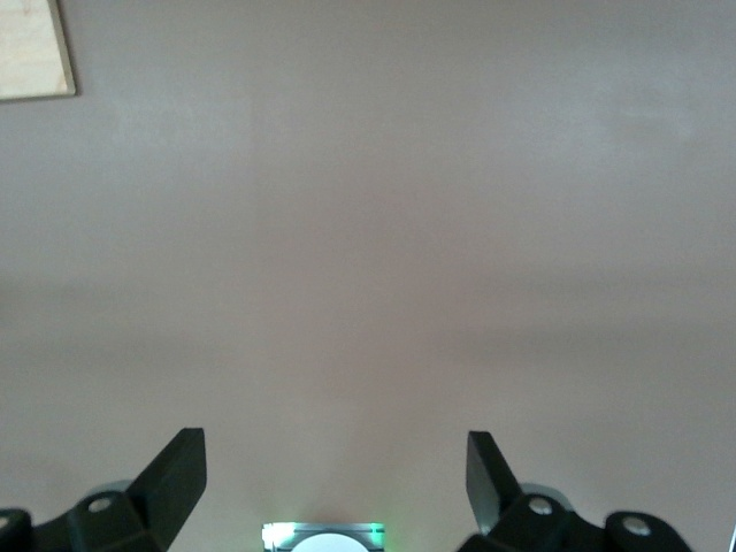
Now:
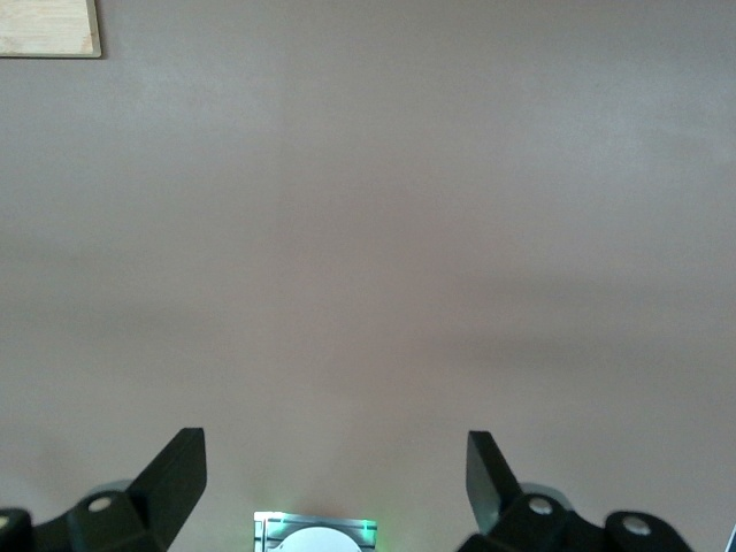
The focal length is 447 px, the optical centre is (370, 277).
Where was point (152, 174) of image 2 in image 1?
[134, 201]
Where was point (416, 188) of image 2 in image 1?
[389, 192]
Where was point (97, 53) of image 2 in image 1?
[71, 91]
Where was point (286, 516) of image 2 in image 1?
[295, 526]
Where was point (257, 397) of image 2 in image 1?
[254, 409]
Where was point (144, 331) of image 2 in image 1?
[139, 354]
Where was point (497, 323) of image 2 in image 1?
[482, 317]
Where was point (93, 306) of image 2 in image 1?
[89, 333]
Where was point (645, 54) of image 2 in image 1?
[599, 43]
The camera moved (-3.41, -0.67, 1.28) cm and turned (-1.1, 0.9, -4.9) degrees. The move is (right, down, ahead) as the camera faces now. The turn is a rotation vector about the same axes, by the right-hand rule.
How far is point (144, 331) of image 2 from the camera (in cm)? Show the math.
In image 1: (139, 354)
Lens distortion: small
With the camera's turn undone = (139, 354) rotated by (1.1, -0.9, 4.9) degrees = (125, 325)
Shift in x = 125 - 144 = -19 px
Pixels from centre = 125 - 370 = -245 px
Depth = (focal length * move right - pixels from centre * move ahead) / shift = (447 * (-3.41) - (-245) * 1.28) / (-19) = (-1524.27 - (-313.6)) / (-19) = -1210.67 / (-19) = 63.7 cm
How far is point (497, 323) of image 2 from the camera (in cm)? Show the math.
In image 1: (482, 317)
Lens distortion: small
With the camera's turn undone = (482, 317) rotated by (1.1, -0.9, 4.9) degrees = (471, 317)
Shift in x = 471 - 497 = -26 px
Pixels from centre = 471 - 370 = 101 px
Depth = (focal length * move right - pixels from centre * move ahead) / shift = (447 * (-3.41) - 101 * 1.28) / (-26) = (-1524.27 - 129.28) / (-26) = -1653.55 / (-26) = 63.6 cm
